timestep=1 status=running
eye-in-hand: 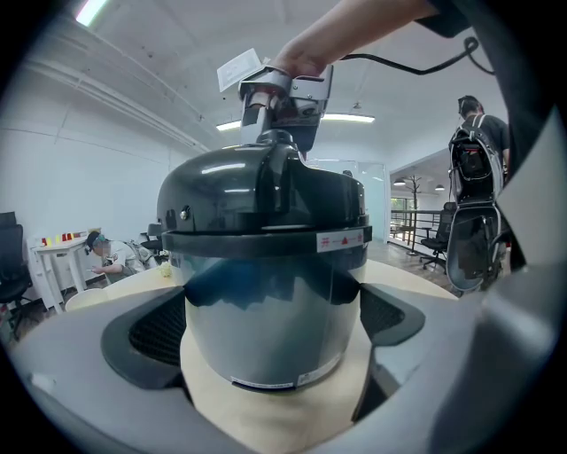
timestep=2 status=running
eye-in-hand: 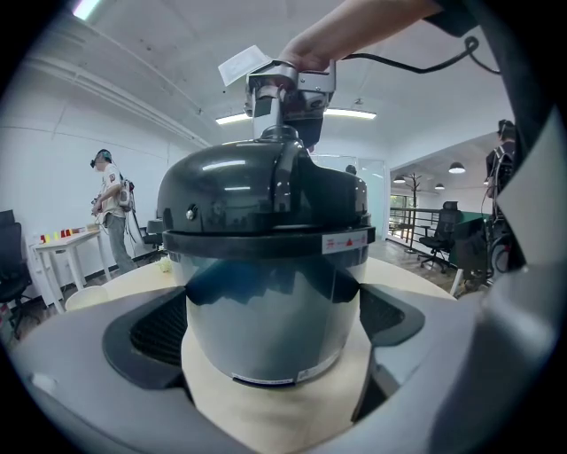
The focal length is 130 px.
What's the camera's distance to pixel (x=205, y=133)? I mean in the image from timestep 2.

Looks like 3.3 m.

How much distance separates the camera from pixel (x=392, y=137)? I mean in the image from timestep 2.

I'd say 3.0 m.

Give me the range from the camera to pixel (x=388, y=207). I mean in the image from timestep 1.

Close to 3.5 m.

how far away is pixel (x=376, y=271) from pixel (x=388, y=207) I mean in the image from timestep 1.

roughly 4.4 m

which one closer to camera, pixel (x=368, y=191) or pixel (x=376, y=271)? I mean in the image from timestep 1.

The nearer one is pixel (x=376, y=271).

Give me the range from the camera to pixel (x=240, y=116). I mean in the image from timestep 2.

2.3 m.

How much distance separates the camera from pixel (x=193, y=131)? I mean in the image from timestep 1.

Approximately 2.9 m.

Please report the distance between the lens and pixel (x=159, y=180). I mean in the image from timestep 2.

Roughly 2.4 m from the viewpoint.

